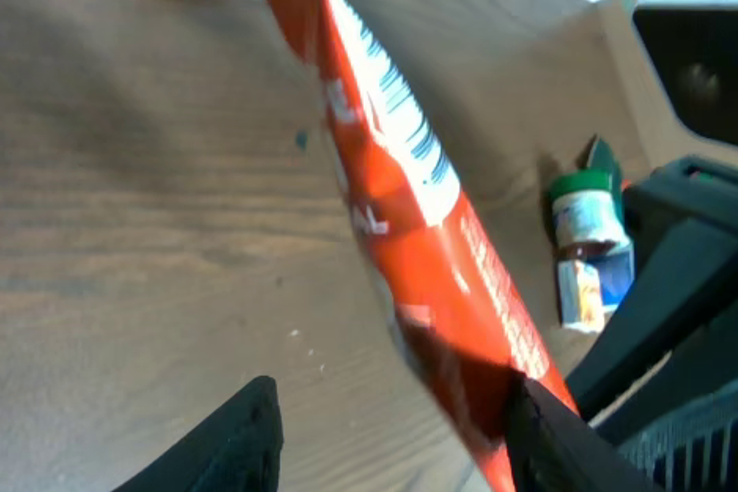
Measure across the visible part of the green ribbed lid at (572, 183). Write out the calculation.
Actual size ≈ 7.2 cm
Edges: (547, 188), (611, 178)
Apparent size = sqrt((611 - 547)^2 + (188 - 178)^2) = 65 px
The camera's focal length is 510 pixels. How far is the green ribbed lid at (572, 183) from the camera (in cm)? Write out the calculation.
Depth = focal length * actual size / apparent size = 510 * 7.2 / 65 = 56.5 cm
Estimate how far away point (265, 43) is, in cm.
39.0
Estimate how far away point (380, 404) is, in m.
0.373
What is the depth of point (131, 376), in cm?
26.8
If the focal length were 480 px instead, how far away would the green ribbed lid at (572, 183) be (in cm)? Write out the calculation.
Depth = focal length * actual size / apparent size = 480 * 7.2 / 65 = 53.2 cm
